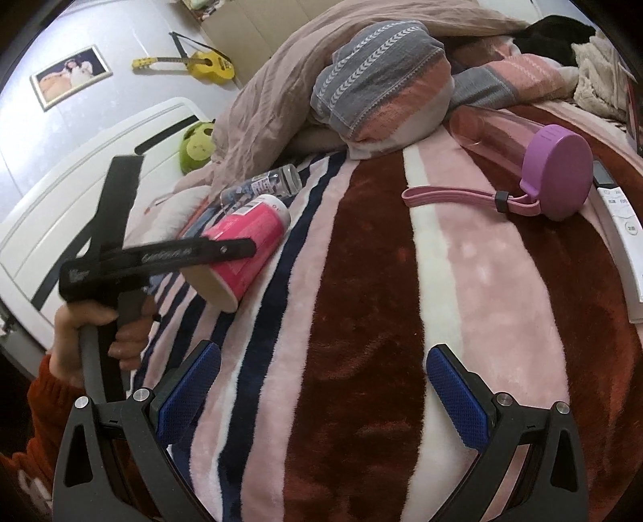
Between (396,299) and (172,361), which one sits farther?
(172,361)

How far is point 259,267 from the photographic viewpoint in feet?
0.816

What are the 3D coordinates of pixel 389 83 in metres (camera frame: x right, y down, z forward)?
(0.095, -0.264, 0.259)

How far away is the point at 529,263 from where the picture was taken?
11.1cm

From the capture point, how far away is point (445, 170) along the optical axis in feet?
0.725

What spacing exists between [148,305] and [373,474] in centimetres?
20.5

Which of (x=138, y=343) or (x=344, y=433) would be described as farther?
(x=138, y=343)

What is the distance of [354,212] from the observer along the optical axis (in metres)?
0.243

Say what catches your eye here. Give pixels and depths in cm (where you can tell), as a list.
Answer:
- purple lid (555, 177)
- white remote (619, 225)
- cup (253, 223): 24.8 cm
- green plush toy (197, 147): 99.8 cm

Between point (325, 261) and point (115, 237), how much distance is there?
6.83 inches

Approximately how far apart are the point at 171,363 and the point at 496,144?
0.424 meters

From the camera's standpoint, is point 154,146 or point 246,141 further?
point 154,146

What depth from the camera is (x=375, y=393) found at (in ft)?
0.388

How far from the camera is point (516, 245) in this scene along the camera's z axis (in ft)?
0.407

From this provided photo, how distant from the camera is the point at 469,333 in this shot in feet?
0.359

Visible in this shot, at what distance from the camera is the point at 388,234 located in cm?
19.5

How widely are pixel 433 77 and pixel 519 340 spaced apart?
344 millimetres

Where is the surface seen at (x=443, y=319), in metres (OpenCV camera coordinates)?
(0.068, 0.025, 0.123)
